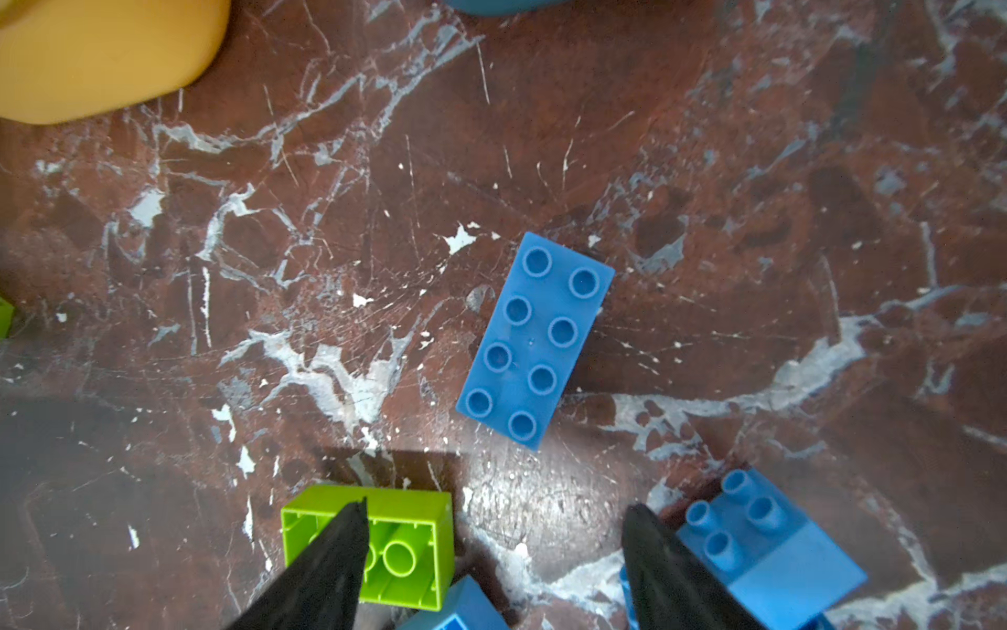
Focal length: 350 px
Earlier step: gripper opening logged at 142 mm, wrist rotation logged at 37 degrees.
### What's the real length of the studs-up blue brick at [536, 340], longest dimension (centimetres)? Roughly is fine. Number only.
6

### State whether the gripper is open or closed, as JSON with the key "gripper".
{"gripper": "open"}

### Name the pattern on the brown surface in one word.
Marble

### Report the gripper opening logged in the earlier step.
142 mm

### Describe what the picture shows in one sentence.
A wrist camera looks down past two dark gripper fingers at blue and lime green toy bricks on a reddish-brown marble-patterned surface, with part of a yellow object in a top corner.

